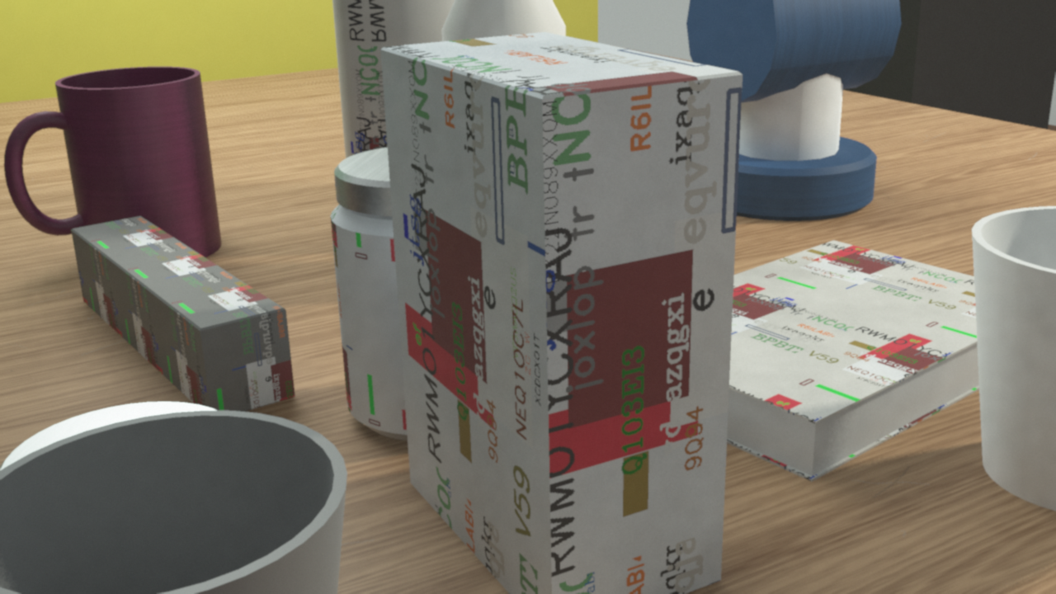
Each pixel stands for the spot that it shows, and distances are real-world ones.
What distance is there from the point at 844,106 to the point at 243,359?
2.532ft

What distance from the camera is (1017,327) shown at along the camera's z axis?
376 mm

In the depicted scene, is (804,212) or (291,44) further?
(291,44)

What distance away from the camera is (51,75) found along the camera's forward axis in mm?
1230

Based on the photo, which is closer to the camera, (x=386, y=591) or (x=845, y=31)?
(x=386, y=591)

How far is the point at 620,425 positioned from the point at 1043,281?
15.2 centimetres

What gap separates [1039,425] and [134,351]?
1.328 ft

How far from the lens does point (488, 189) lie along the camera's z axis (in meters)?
0.311

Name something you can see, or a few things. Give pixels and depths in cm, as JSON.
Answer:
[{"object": "box", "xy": [186, 315], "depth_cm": 47.4}]

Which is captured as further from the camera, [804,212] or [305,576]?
[804,212]

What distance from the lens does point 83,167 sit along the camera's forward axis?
2.126ft

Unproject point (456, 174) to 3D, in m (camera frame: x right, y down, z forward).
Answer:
(-0.021, -0.036, 0.328)

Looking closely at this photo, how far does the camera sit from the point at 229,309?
479 mm

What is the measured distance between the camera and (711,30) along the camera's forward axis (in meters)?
0.736

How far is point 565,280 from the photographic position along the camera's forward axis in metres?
0.293

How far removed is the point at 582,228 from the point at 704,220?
0.131 ft

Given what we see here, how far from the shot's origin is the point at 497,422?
13.22 inches

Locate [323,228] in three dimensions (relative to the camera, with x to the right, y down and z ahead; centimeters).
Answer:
(-13.5, -4.6, 73.9)
